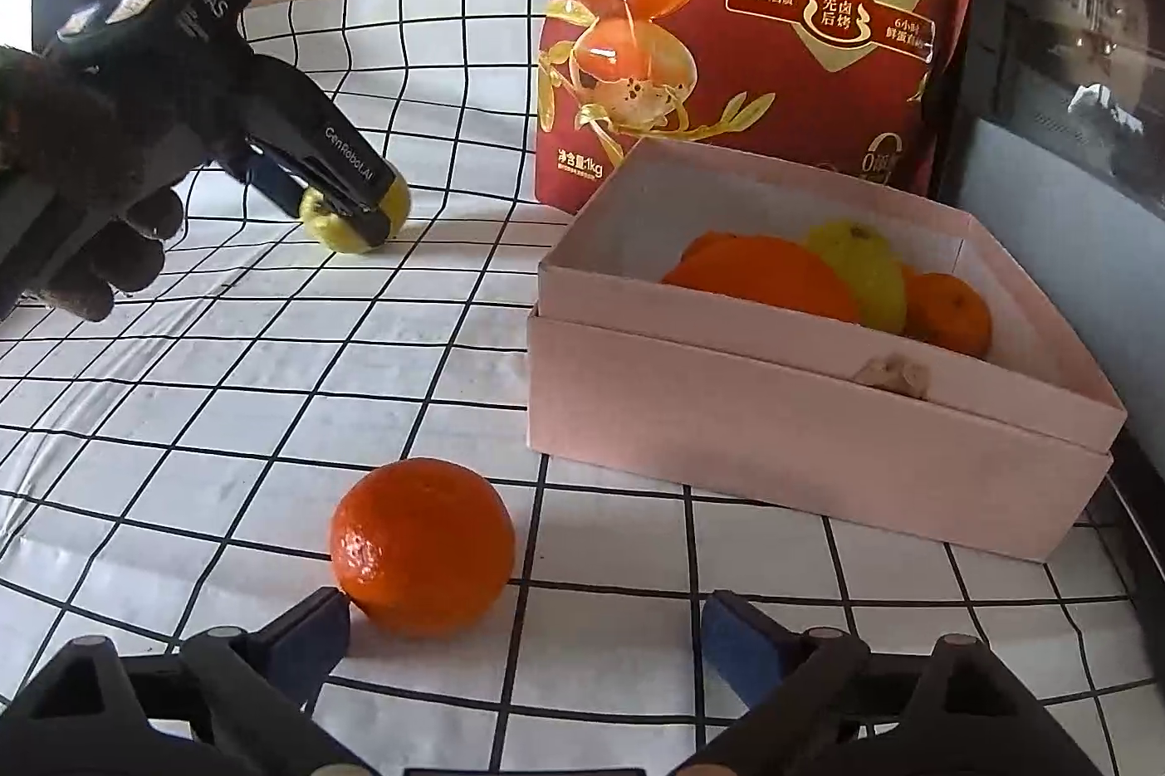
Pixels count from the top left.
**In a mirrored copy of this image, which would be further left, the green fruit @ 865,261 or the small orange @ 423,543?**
the green fruit

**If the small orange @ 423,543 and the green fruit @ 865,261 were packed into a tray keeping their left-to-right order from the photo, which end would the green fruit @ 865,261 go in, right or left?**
right

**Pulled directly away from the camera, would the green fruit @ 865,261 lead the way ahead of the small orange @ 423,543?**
yes

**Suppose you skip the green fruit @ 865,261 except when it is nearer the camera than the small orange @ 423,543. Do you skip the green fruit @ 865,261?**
yes

